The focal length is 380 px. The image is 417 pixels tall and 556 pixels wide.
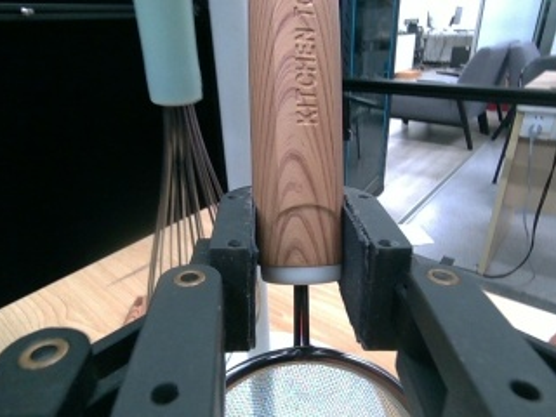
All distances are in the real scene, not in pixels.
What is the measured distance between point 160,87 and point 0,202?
1118 mm

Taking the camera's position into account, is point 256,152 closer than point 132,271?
Yes

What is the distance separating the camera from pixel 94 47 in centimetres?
108.7

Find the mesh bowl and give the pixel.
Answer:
[310, 388]

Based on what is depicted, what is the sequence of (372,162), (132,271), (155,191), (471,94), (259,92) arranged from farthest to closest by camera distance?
(372,162) > (155,191) > (471,94) > (132,271) > (259,92)

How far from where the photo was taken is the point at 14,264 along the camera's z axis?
108.2 centimetres

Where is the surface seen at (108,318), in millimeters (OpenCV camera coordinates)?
(-209, 136, 463)

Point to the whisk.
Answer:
[176,157]

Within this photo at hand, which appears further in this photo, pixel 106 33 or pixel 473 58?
pixel 473 58

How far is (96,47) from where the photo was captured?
109.3 centimetres

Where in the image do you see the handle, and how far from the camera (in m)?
[297,131], 0.094 m

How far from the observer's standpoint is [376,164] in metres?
2.229

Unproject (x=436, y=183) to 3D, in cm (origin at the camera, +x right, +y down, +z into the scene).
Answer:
(103.1, -16.4, 245.8)

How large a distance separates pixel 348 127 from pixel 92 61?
98.3cm

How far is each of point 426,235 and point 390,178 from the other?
779 millimetres

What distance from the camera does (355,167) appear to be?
1.975 meters

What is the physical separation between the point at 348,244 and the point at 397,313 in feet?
0.067

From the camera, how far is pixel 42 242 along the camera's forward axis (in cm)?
113.0

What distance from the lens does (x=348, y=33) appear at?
56.71 inches

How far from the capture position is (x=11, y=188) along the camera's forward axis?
1.024 metres
